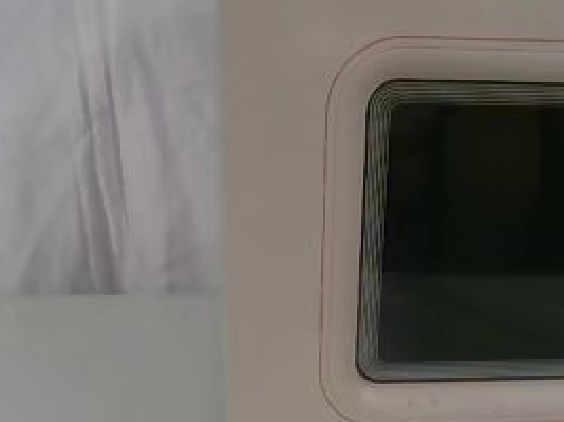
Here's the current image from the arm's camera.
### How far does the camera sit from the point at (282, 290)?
323 millimeters.

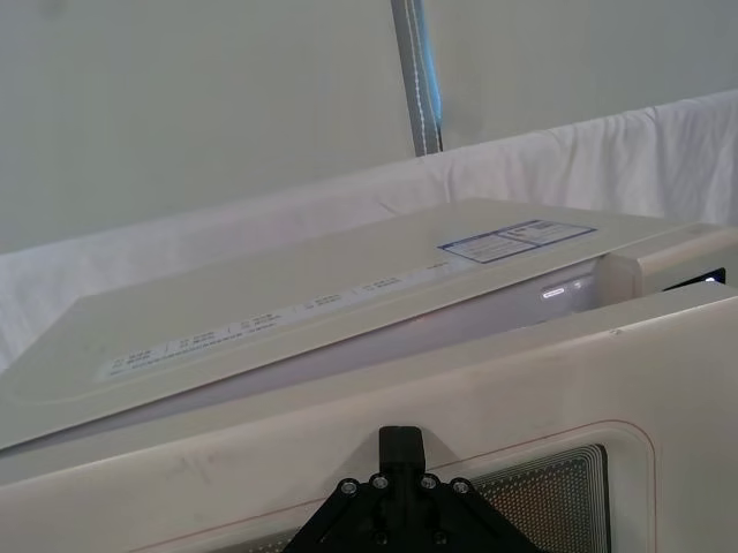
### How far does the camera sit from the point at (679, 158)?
708 millimeters.

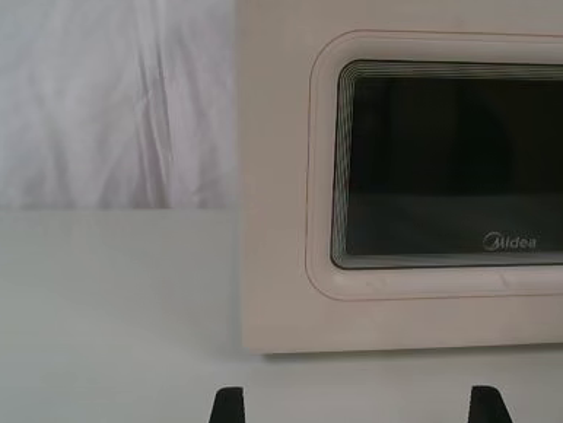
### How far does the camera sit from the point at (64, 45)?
633 millimeters.

